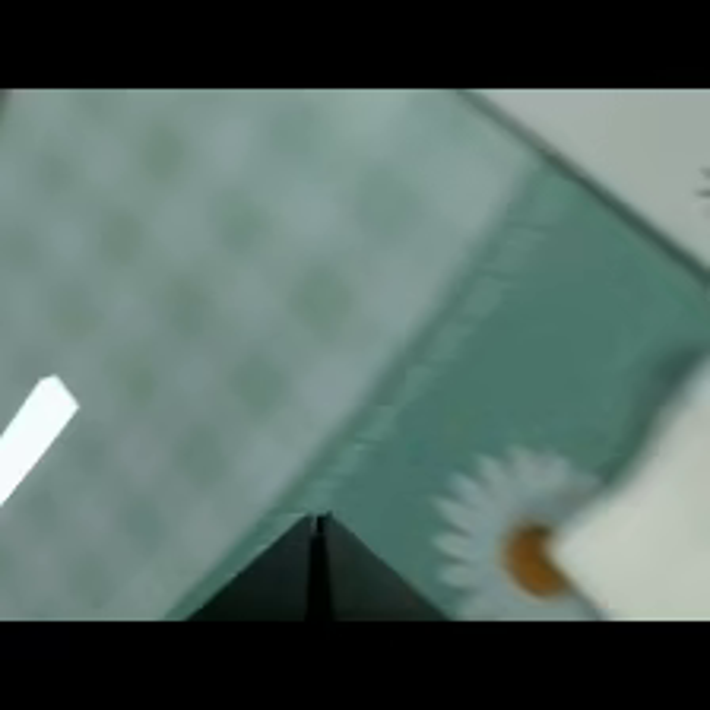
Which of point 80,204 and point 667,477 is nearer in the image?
point 667,477

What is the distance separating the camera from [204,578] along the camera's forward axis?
53.8 centimetres

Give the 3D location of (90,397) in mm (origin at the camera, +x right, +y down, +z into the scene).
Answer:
(-175, 3, 584)

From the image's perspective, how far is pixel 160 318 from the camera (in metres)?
0.557

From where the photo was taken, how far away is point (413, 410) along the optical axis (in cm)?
47.6

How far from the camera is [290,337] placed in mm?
514

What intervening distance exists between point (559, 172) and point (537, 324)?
0.308 feet

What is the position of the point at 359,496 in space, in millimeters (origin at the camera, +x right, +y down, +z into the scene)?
(35, 69, 490)

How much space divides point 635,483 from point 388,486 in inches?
5.89

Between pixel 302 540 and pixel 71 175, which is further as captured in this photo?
pixel 71 175

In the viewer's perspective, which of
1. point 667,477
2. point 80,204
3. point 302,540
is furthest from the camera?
point 80,204

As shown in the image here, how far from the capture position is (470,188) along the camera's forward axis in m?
0.464

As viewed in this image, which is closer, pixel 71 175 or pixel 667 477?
pixel 667 477

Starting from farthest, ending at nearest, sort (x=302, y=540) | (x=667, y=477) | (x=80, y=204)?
(x=80, y=204) → (x=667, y=477) → (x=302, y=540)

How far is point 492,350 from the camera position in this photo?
0.457 meters

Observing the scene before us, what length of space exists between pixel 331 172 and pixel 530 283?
157mm

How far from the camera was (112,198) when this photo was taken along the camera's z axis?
569mm

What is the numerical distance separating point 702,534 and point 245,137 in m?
0.392

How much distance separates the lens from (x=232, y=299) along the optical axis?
0.530 metres

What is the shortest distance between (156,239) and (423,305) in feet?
0.705

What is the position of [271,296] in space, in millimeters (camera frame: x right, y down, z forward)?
(-27, -70, 519)

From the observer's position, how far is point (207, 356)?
54.1 centimetres

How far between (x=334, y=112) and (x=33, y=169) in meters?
0.268
